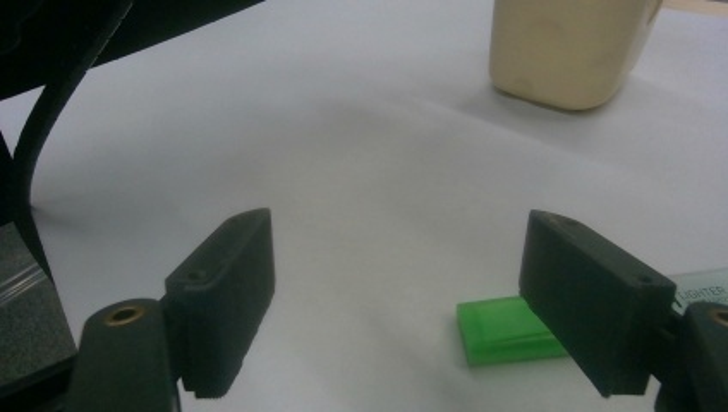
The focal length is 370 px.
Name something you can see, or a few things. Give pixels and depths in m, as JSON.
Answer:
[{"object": "green highlighter", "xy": [502, 332], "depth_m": 0.141}, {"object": "holder cup", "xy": [569, 52], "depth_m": 0.219}]

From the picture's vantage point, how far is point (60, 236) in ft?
0.752

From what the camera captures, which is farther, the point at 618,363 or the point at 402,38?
the point at 402,38

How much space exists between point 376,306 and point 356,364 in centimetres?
2.8

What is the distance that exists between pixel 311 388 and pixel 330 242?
74 millimetres

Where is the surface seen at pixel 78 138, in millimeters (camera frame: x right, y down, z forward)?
(-237, -56, 308)

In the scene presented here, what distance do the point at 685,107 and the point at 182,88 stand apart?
15.65 inches

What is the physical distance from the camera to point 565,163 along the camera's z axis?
21.9 cm

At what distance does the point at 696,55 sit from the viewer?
0.281 m

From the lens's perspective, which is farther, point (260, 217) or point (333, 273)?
point (333, 273)

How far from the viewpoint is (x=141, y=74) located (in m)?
0.381

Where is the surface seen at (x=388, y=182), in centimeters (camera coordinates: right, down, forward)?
(1.5, -1.4, 22.7)

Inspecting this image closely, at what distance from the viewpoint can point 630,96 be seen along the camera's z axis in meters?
0.256

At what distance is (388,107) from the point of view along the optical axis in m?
0.285

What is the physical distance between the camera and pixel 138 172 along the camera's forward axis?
26.6 centimetres

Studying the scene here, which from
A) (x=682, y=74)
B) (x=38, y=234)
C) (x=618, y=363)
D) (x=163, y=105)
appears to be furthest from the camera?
(x=163, y=105)

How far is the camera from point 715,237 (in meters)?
0.173

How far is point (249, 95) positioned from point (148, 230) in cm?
15.4
